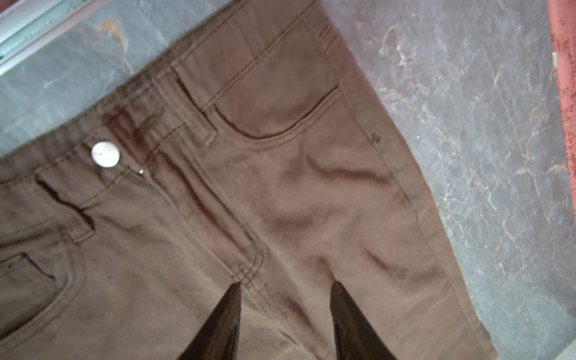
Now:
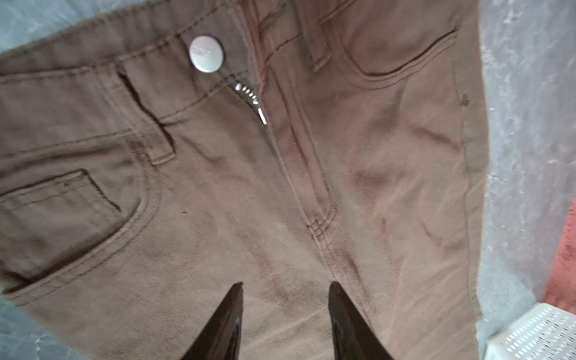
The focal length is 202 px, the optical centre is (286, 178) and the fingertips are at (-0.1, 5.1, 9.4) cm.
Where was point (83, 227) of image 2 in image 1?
[26, 299]
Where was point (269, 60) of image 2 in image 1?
[158, 147]
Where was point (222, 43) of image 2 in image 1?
[116, 144]
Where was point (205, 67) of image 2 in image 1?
[106, 163]
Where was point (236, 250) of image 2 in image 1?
[170, 304]
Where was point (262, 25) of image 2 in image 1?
[142, 127]
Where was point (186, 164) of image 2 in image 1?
[105, 237]
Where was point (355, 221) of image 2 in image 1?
[283, 265]
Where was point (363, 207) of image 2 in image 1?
[287, 251]
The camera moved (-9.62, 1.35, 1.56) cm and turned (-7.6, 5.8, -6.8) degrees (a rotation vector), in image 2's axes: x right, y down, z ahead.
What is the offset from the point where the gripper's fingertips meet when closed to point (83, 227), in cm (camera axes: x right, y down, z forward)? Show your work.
Same point in image 1: (26, 299)
Lens distortion: small
Without the rotation = (26, 299) rotated by (7.6, -5.8, 6.8) degrees = (-29, 246)
Shift in x = -29 − 83 = -112 px
Pixels from centre = -29 − 286 = -315 px
Depth = (focal length × move right − pixels from centre × move ahead) ÷ shift = (202 × (-9.62) − (-315) × 1.56) ÷ (-112) = (-1943.24 − (-491.4)) ÷ (-112) = -1451.84 ÷ (-112) = 13.0 cm
Right of the camera = (x − centre x) × depth ÷ focal length = (83 − 286) × 13.0 ÷ 202 = -13.1 cm
Down from the camera = (y − centre y) × depth ÷ focal length = (227 − 178) × 13.0 ÷ 202 = 3.2 cm
From the fingertips = (right, down, depth) − fingertips = (-13.1, 3.2, 13.0) − (-0.1, 5.1, 9.4) = (-13.0, -1.9, 3.6) cm
If I closed now, would that point be between the fingertips? no
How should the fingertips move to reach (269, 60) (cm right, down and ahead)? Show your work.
Same point in image 1: (158, 147)
Lens distortion: small
Without the rotation = (158, 147) rotated by (7.6, -5.8, 6.8) degrees = (129, 97)
Shift in x = 129 − 269 = -140 px
Pixels from centre = 129 − 286 = -157 px
Depth = (focal length × move right − pixels from centre × move ahead) ÷ shift = (202 × (-9.62) − (-157) × 1.56) ÷ (-140) = (-1943.24 − (-244.92)) ÷ (-140) = -1698.32 ÷ (-140) = 12.1 cm
Right of the camera ≈ -1.0 cm
Down from the camera ≈ -6.6 cm
From the fingertips = (right, down, depth) − fingertips = (-1.0, -6.6, 12.1) − (-0.1, 5.1, 9.4) = (-0.9, -11.7, 2.7) cm
If I closed now, would that point be between the fingertips? no
